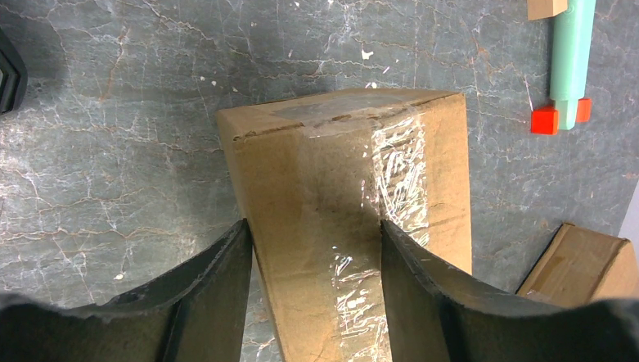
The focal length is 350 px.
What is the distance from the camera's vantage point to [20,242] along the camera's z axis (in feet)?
0.614

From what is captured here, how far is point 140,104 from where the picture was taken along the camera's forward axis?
202mm

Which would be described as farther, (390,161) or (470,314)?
(390,161)

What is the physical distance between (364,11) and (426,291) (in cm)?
23.5

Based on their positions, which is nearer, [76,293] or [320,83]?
[76,293]

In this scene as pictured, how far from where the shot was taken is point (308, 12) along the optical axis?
240 mm

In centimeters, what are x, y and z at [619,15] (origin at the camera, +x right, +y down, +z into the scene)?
(37.9, -20.9, 44.4)

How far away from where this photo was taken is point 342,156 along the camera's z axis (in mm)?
129

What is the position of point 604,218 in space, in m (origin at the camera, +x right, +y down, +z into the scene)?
(0.449, 0.059, 0.550)

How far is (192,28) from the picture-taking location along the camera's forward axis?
207mm

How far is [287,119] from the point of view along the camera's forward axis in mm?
142

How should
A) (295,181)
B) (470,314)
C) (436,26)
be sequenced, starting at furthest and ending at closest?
(436,26) > (295,181) > (470,314)

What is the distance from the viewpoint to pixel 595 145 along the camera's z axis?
48.5 cm

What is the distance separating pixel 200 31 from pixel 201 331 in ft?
0.604

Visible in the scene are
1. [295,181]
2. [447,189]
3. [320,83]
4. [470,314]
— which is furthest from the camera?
[320,83]

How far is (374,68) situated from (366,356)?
0.206 m

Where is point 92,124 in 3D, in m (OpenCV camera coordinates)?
(-0.124, -0.031, 0.192)

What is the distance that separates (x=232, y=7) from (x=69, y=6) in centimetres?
8.4

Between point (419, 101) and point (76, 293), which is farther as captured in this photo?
point (76, 293)

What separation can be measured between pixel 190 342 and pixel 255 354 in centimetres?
22.9

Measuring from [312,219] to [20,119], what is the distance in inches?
6.34

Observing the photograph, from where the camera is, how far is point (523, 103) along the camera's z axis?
0.381 meters

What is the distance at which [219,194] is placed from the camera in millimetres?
236
